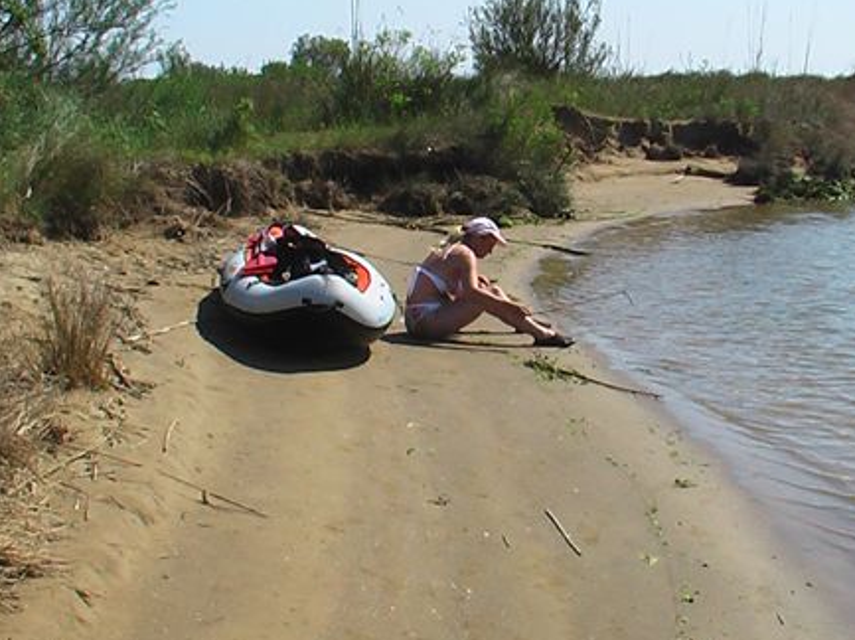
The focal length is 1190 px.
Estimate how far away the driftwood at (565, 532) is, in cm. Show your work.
Edge pixels: (545, 508), (580, 556)
True size ≈ 30.2 cm
Apparent size = √((580 - 545)² + (556 - 508)²) = 59 px
Depth = focal length × true size / apparent size = 1190 × 30.2 / 59 = 609.1 cm
